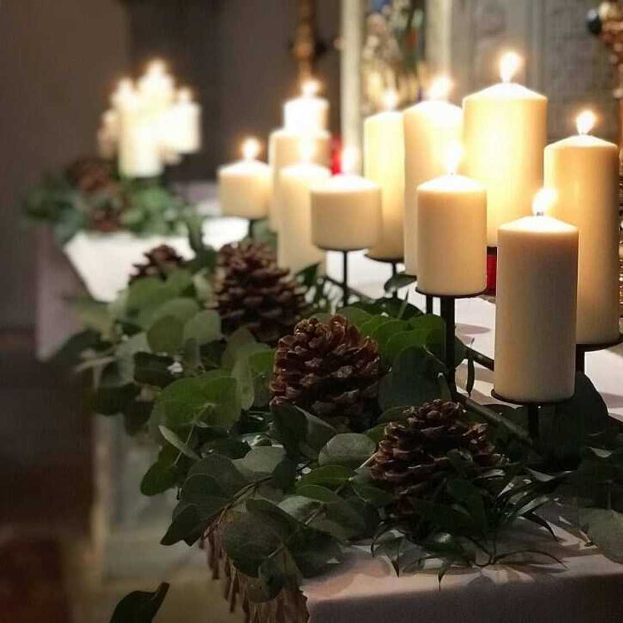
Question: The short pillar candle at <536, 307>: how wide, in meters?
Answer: 0.07

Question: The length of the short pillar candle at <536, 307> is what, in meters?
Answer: 0.18

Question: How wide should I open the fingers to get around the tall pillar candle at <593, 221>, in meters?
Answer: 0.06

